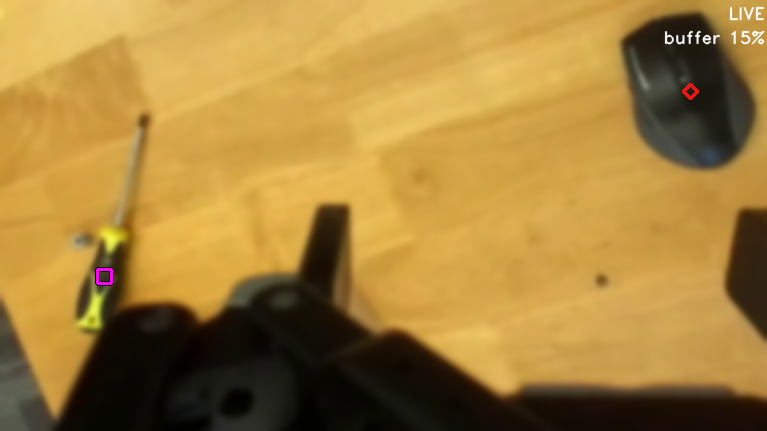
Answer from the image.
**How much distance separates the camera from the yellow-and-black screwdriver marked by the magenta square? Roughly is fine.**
roughly 60 centimetres

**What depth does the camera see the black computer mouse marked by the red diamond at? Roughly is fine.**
roughly 44 centimetres

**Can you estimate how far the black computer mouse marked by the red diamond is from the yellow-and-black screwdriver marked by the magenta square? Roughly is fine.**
roughly 48 centimetres

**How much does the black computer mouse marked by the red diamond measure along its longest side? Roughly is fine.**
roughly 10 centimetres

